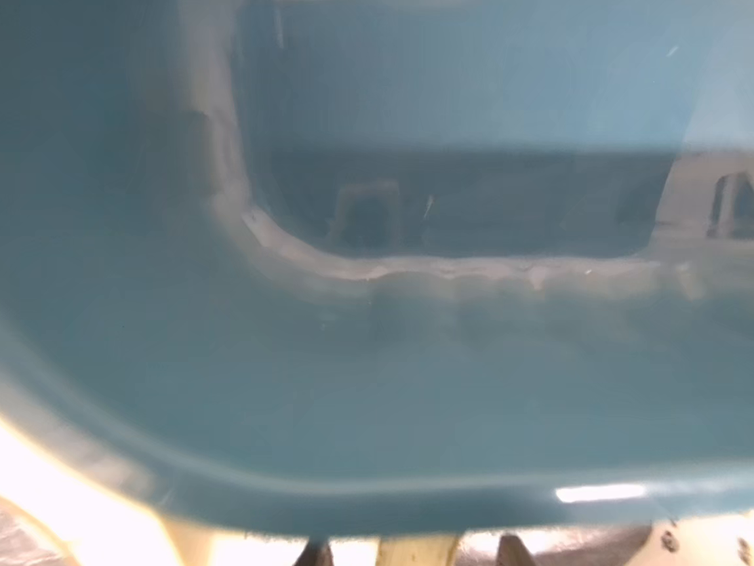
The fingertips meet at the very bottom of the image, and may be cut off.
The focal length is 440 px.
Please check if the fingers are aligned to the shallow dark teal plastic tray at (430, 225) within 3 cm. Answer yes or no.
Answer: No.
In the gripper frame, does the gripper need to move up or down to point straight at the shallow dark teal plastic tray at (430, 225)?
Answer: Up.
